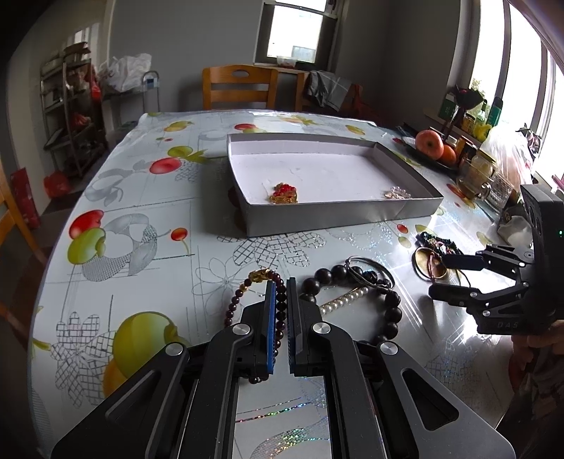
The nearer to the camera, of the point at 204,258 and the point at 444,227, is the point at 204,258.
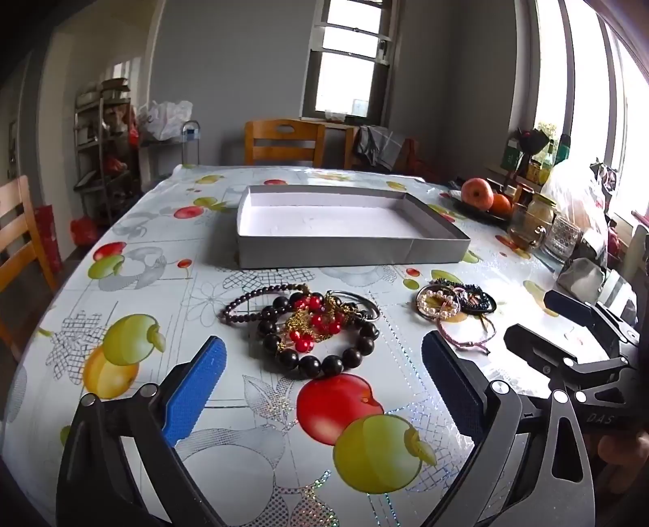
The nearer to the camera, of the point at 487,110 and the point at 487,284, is the point at 487,284.
